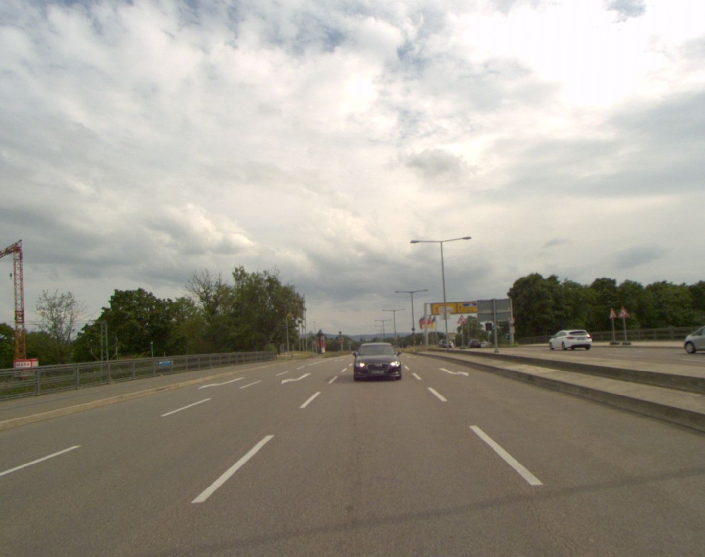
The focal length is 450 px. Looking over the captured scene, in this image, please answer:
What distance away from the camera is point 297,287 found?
51.9m

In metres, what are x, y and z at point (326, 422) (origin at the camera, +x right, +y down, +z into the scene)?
(-0.52, 2.94, 8.82)

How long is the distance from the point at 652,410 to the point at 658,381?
237 centimetres

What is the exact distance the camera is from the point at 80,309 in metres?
73.2

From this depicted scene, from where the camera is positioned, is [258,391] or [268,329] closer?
[258,391]

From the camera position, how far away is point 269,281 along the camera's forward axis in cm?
4824

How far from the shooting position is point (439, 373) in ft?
64.9

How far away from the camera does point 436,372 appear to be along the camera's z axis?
20.3 m

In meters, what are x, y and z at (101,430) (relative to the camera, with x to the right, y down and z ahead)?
(-5.45, 3.33, 9.58)

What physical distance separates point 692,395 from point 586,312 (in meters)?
75.0

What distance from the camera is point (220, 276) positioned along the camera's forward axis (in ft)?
164

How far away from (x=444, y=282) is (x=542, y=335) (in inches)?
1647

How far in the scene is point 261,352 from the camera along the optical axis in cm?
4469

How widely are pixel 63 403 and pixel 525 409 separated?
1378 cm

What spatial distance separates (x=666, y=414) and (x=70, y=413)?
45.3 ft

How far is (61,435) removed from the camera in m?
9.36

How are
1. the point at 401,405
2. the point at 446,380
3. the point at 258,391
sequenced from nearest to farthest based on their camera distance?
1. the point at 401,405
2. the point at 258,391
3. the point at 446,380

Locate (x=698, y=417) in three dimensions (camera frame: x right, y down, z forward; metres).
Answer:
(5.49, 2.18, 6.61)

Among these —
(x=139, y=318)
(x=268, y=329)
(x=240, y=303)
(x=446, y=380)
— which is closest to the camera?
(x=446, y=380)

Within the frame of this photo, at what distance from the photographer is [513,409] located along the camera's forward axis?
9.42 metres

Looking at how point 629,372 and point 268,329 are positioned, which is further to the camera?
point 268,329

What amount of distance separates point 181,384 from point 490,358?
15744 millimetres
